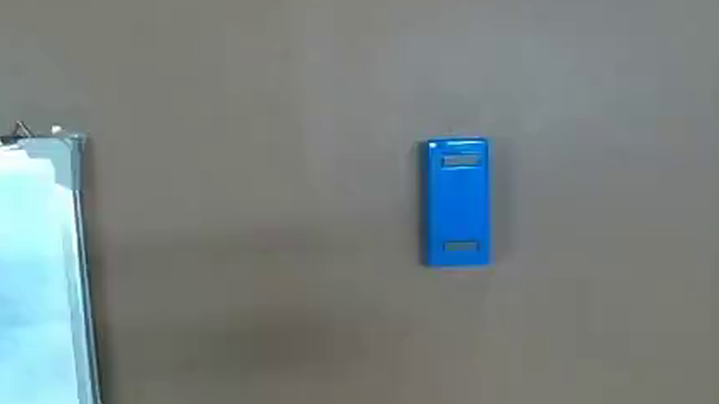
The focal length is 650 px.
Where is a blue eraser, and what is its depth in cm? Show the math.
Location: (452, 160)
Edges: (454, 138), (457, 264)
Apparent size = √((457 − 454)² + (264 − 138)²) = 126 px
Actual size ≈ 10.6 cm
Depth = focal length × actual size ÷ apparent size = 650 × 10.6 ÷ 126 = 54.7 cm
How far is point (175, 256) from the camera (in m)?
0.594
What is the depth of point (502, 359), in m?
0.596
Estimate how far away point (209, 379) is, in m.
0.607
